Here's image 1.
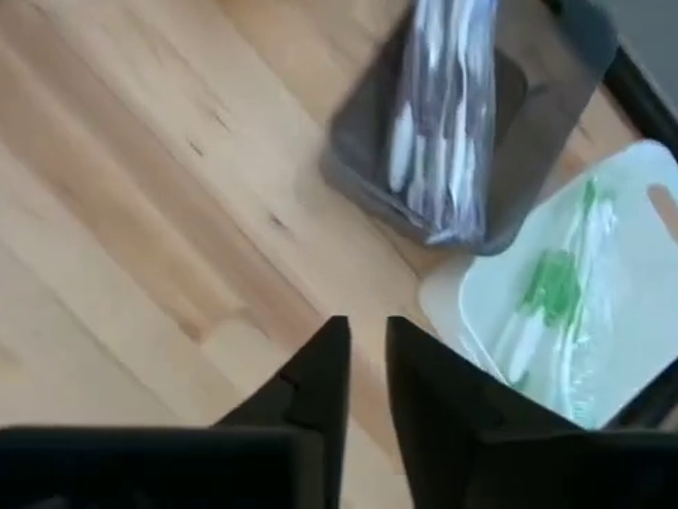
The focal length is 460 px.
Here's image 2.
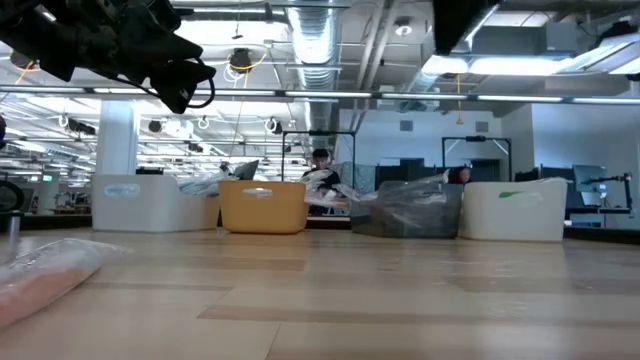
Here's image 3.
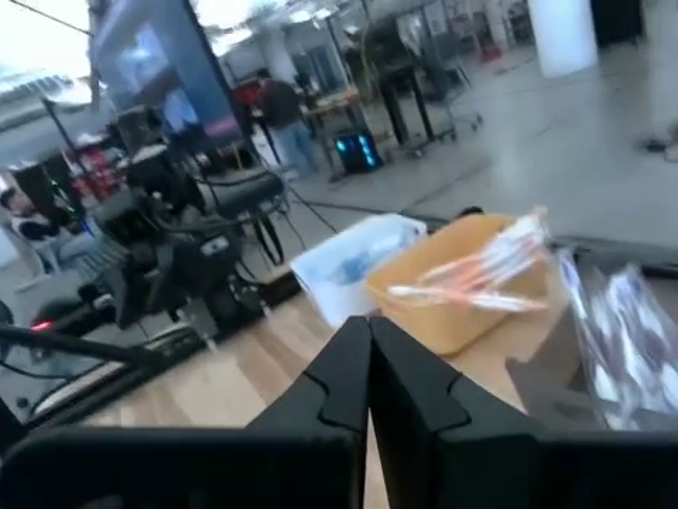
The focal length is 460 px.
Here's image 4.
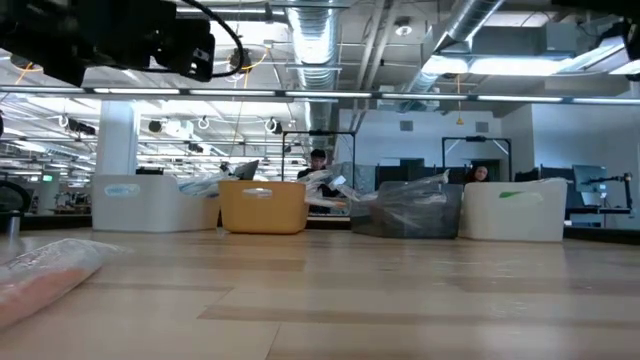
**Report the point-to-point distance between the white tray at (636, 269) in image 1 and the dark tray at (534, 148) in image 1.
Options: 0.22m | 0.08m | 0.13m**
0.13m

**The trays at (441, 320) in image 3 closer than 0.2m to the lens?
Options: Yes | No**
No

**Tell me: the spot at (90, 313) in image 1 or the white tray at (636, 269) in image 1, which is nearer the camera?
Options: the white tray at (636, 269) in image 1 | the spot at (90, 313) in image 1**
the spot at (90, 313) in image 1

